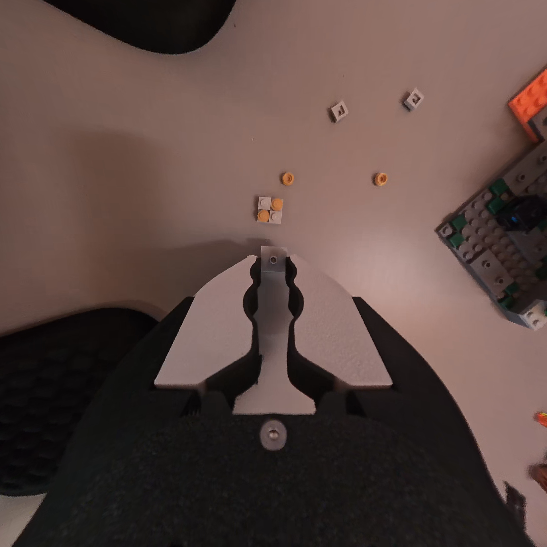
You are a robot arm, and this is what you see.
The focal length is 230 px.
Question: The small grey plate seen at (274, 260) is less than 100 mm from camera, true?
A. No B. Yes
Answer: A. No

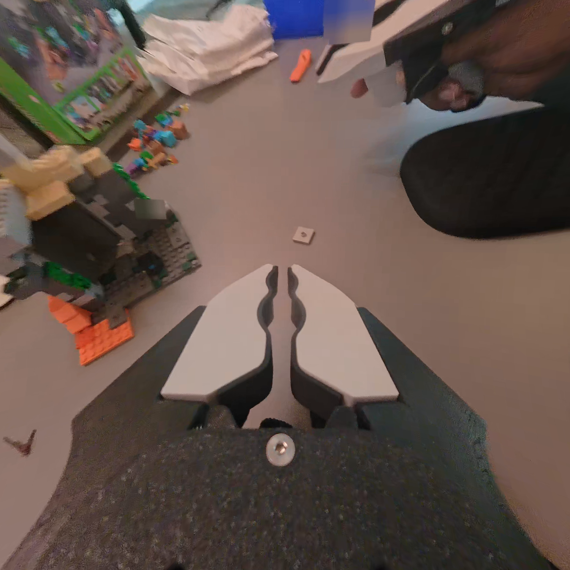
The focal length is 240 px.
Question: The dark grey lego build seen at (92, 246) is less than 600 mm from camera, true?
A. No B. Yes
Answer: B. Yes

